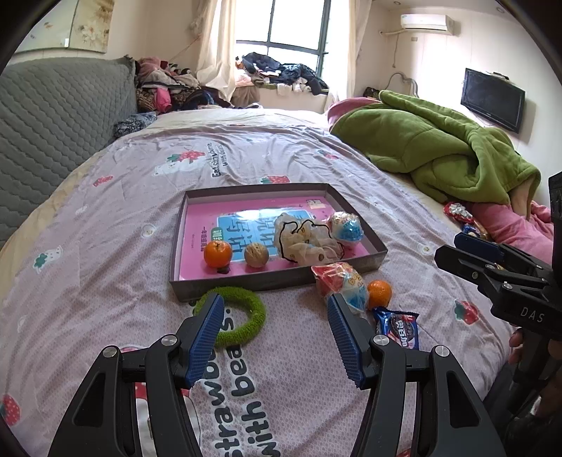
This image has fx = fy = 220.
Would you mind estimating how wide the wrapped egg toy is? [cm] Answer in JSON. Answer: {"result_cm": 4.8}
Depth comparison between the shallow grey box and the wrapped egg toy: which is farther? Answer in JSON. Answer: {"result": "wrapped egg toy"}
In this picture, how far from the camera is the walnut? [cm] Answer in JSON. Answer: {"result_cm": 27.5}
